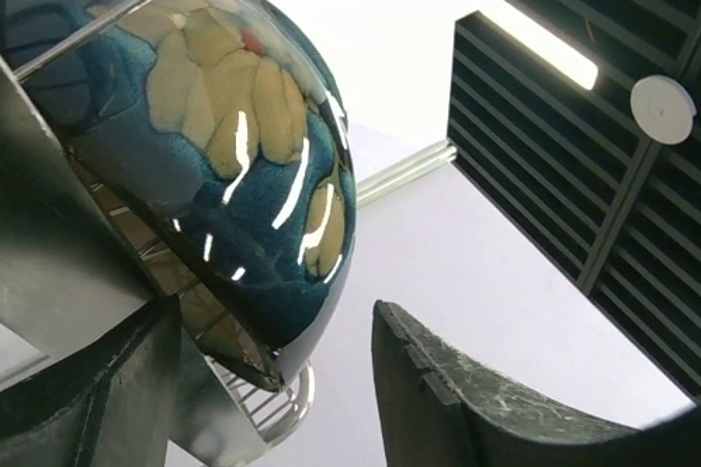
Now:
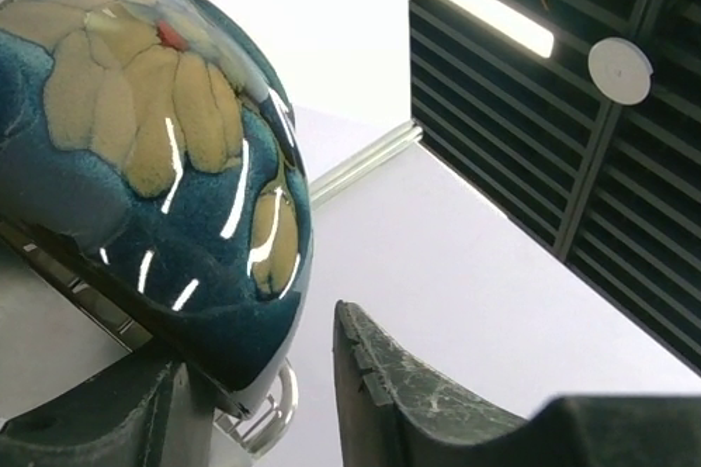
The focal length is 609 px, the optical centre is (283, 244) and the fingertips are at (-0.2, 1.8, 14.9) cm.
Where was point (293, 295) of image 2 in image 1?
[335, 280]
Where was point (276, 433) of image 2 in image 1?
[289, 427]
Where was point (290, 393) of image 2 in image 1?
[306, 389]
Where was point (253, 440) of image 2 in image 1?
[267, 431]
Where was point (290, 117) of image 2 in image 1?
[344, 122]
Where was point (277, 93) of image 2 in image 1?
[336, 100]
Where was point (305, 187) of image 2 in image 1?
[353, 187]
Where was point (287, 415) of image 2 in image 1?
[302, 410]
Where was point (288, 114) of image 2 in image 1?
[343, 119]
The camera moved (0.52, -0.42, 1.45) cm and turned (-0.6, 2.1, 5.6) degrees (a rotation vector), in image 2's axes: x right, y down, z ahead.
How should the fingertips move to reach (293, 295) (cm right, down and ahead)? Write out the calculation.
Match in image 1: (335, 280)
Lens distortion: small
With the camera's turn undone = (335, 280) rotated by (0.6, -2.1, -5.6) degrees = (316, 269)
Parallax in y = 269 − 295 = -26 px
Pixels from centre = 269 − 244 = 25 px
Depth = (focal length × move down − pixels from centre × move ahead) / parallax = (609 × (-0.42) − 25 × 1.45) / (-26) = (-255.78 − 36.25) / (-26) = -292.03 / (-26) = 11.2 cm
Right of the camera = (x − centre x) × depth / focal length = (293 − 283) × 11.2 / 609 = 0.2 cm
Down from the camera = (y − centre y) × depth / focal length = (295 − 244) × 11.2 / 609 = 0.9 cm
Offset = (right, down, depth) − fingertips = (0.2, 0.9, 11.2) − (-0.2, 1.8, 14.9) = (0.4, -0.9, -3.7) cm
If I closed now, would that point be between the fingertips? no
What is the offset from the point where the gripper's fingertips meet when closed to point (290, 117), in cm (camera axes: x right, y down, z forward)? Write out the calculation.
Match in image 1: (344, 122)
Lens distortion: small
With the camera's turn undone = (344, 122) rotated by (0.6, -2.1, -5.6) degrees = (309, 111)
Parallax in x = 309 − 290 = 19 px
Pixels from centre = 309 − 283 = 26 px
Depth = (focal length × move right − pixels from centre × move ahead) / parallax = (609 × 0.52 − 26 × 1.45) / 19 = (316.68 − 37.7) / 19 = 278.98 / 19 = 14.7 cm
Right of the camera = (x − centre x) × depth / focal length = (290 − 283) × 14.7 / 609 = 0.2 cm
Down from the camera = (y − centre y) × depth / focal length = (117 − 244) × 14.7 / 609 = -3.1 cm
Offset = (right, down, depth) − fingertips = (0.2, -3.1, 14.7) − (-0.2, 1.8, 14.9) = (0.4, -4.9, -0.2) cm
If I closed now, would that point be between the fingertips? no
